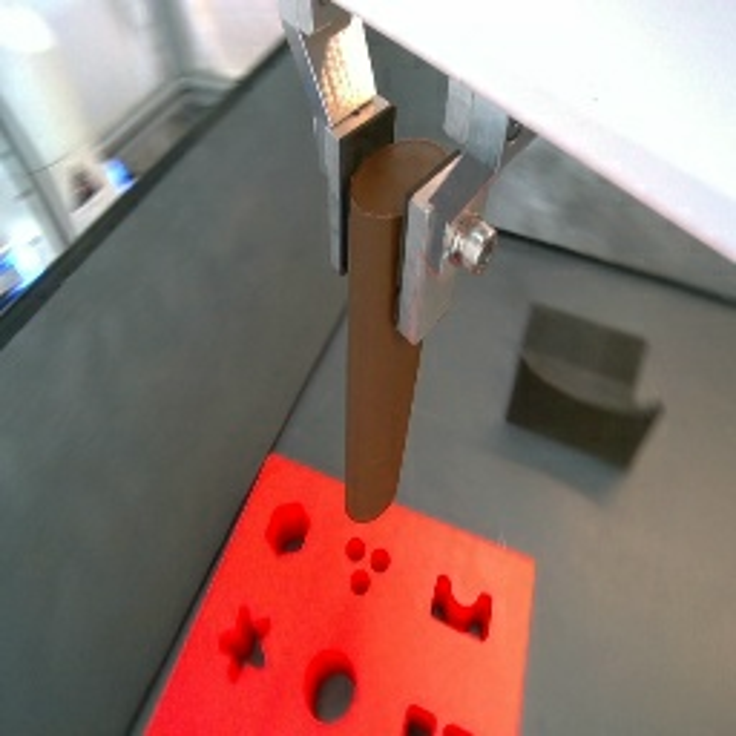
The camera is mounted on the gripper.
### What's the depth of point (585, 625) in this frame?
Estimated at 0.36 metres.

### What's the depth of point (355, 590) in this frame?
Estimated at 0.35 metres.

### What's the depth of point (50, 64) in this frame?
Estimated at 0.44 metres.

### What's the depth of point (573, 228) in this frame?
Estimated at 0.58 metres.

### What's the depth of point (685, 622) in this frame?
Estimated at 0.36 metres.

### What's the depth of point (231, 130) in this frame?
Estimated at 0.48 metres.

